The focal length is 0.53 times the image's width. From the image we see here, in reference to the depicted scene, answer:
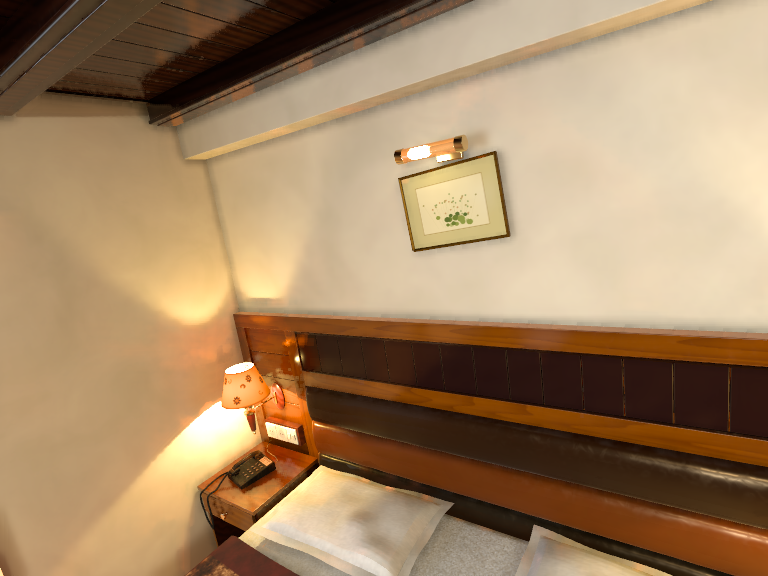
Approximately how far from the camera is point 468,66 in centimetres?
128.0

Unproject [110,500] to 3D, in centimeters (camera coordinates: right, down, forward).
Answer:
(-122.0, 94.8, 187.8)

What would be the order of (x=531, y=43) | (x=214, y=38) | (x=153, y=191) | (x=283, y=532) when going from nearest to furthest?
(x=531, y=43) → (x=214, y=38) → (x=283, y=532) → (x=153, y=191)

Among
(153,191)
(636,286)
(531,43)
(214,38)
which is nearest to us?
(531,43)

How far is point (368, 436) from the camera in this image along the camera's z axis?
1992 millimetres

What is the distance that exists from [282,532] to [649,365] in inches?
59.17

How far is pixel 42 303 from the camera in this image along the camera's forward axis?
1.68 m

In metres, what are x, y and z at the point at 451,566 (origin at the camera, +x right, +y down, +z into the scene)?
(0.242, 1.000, 1.512)

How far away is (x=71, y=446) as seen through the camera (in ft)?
5.77

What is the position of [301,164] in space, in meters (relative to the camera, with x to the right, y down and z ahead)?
(-0.373, -0.559, 1.904)

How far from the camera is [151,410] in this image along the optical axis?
6.650ft

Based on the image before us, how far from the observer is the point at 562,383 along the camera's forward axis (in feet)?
4.72

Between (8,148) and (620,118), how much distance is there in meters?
2.14

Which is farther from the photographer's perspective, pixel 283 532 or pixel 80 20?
pixel 283 532

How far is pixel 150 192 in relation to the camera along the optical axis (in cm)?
203.0

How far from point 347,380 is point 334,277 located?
1.632 ft

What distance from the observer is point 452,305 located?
65.10 inches

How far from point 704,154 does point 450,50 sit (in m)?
0.77

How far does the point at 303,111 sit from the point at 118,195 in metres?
0.96

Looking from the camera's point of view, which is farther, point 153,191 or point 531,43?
point 153,191

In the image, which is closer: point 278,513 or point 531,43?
point 531,43

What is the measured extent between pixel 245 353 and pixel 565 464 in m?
1.74

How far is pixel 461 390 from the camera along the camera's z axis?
1.67m
